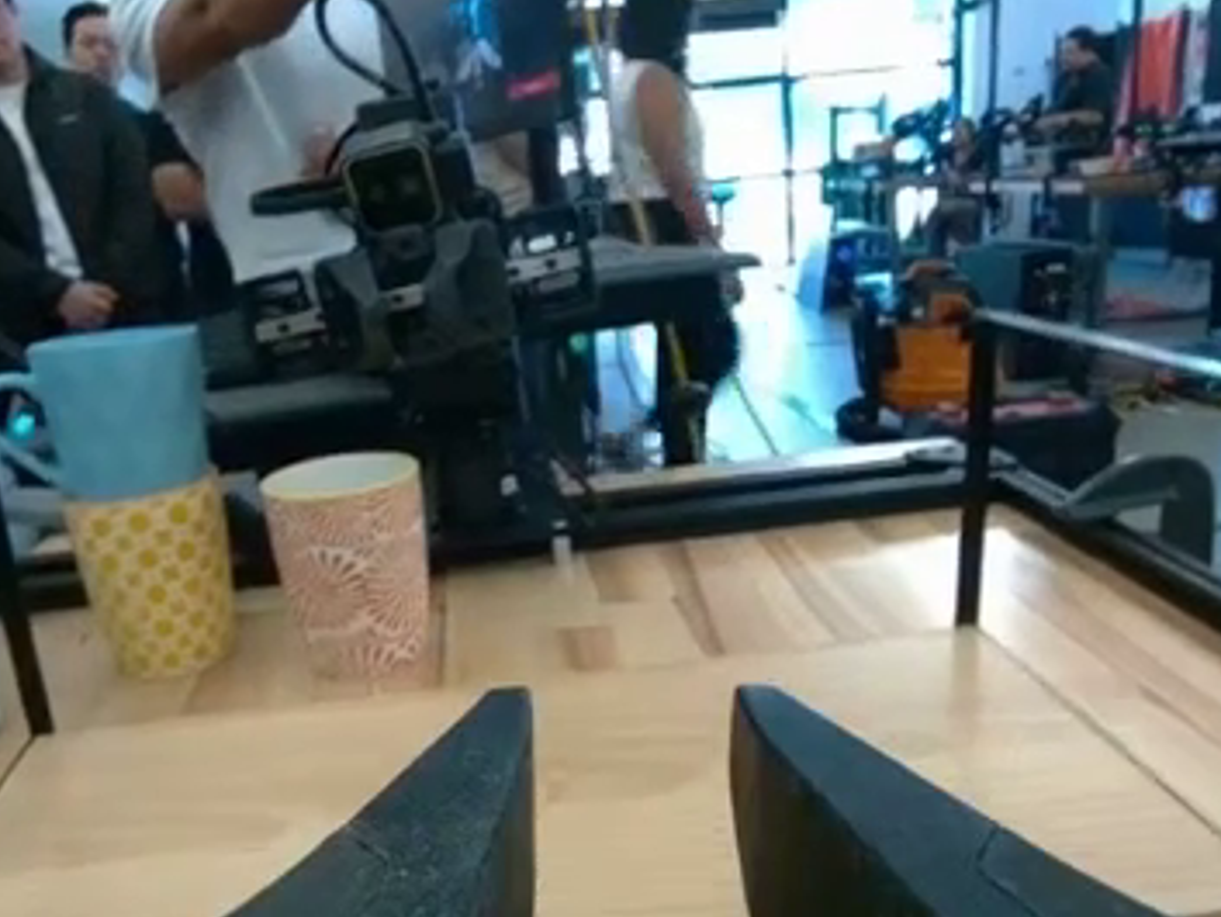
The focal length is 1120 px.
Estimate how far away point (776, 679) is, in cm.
45.6
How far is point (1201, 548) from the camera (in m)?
0.70
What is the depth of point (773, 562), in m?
0.71
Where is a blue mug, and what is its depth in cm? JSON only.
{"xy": [119, 378], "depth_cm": 58.4}
